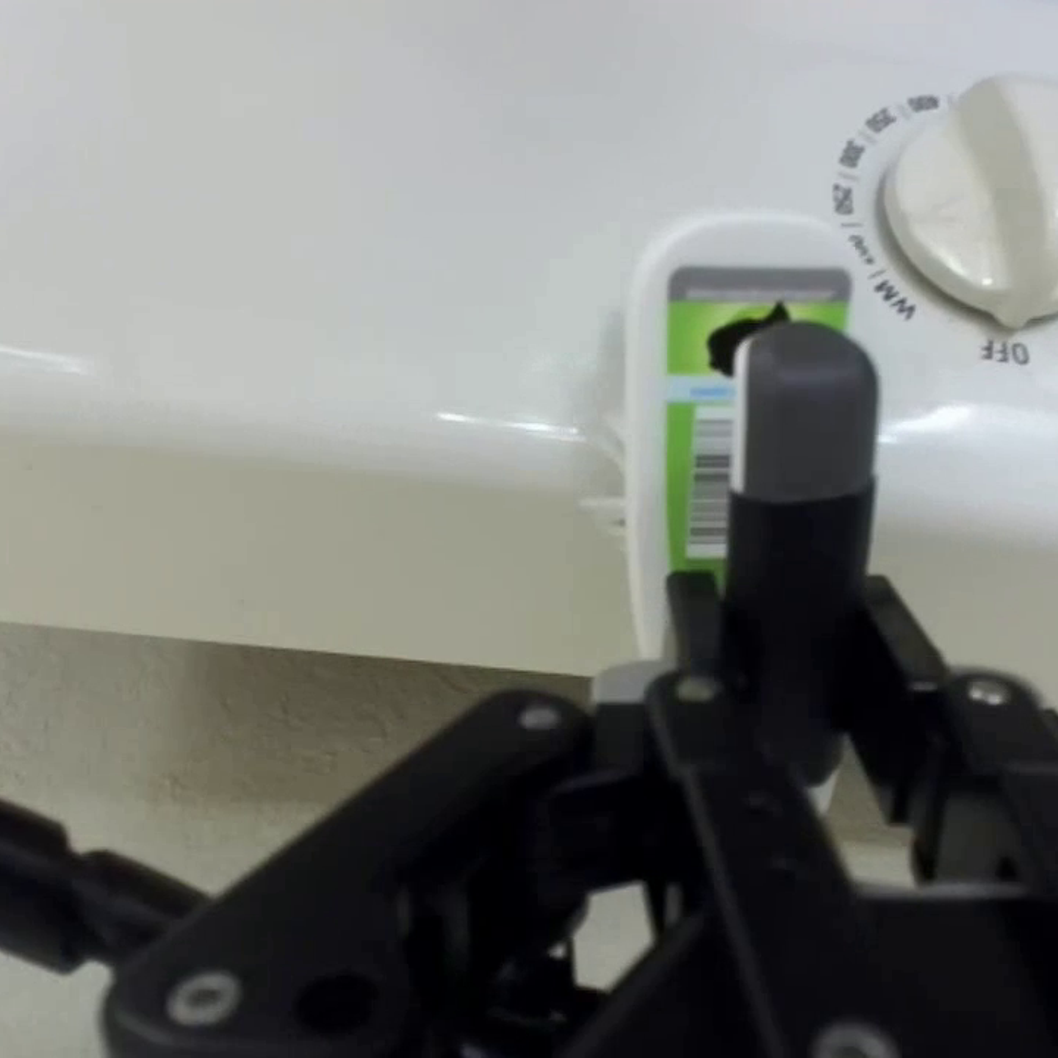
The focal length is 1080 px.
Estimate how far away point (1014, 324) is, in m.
0.219
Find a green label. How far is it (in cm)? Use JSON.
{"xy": [726, 303], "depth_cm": 16.5}
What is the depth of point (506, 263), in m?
0.212
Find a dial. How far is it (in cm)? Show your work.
Pixel: (994, 196)
Edges: (960, 95), (1035, 318)
Apparent span = √((1035 − 960)² + (318 − 95)²) = 235 px
Physical span ≈ 5.1 cm
Distance = focal length × physical span ÷ apparent span = 1080 × 5.1 ÷ 235 = 23.4 cm
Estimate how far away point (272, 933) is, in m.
0.088
